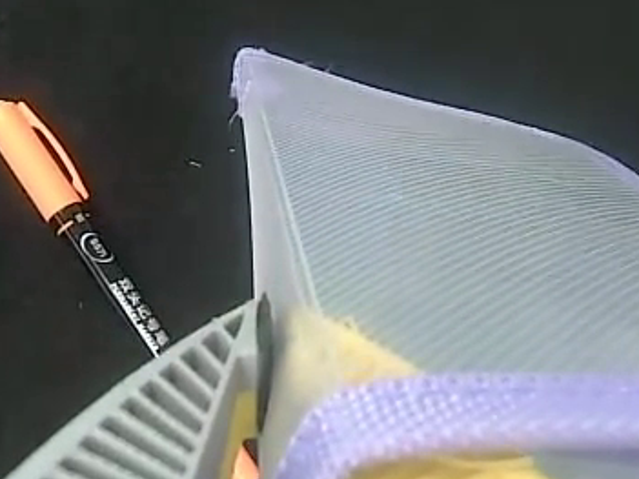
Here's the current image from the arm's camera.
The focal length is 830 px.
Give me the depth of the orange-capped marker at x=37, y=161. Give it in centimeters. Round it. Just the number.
27
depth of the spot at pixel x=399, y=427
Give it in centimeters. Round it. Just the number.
10
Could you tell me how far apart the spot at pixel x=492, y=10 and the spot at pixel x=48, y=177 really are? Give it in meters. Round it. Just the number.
0.17
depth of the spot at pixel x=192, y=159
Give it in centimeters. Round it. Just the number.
28
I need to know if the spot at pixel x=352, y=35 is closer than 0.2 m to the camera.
No
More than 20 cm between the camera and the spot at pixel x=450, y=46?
Yes
